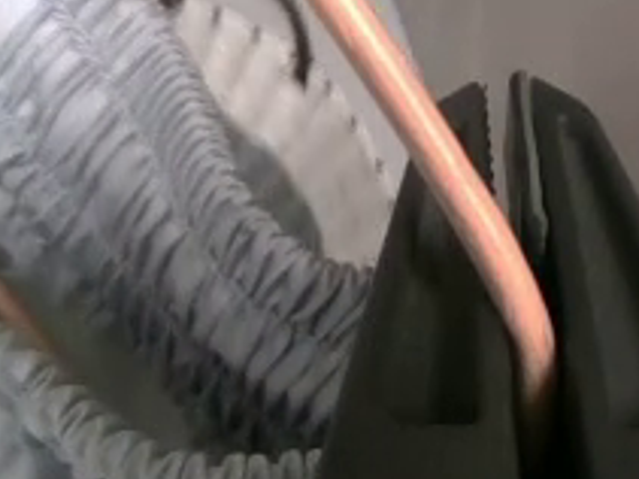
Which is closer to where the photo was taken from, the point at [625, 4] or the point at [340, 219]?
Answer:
the point at [340, 219]
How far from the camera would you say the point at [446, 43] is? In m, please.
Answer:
approx. 1.53 m
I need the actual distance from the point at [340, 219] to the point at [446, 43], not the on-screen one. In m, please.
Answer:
approx. 0.70 m
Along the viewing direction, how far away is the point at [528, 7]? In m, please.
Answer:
approx. 1.37 m
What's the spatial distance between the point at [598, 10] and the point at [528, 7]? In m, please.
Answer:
approx. 0.14 m
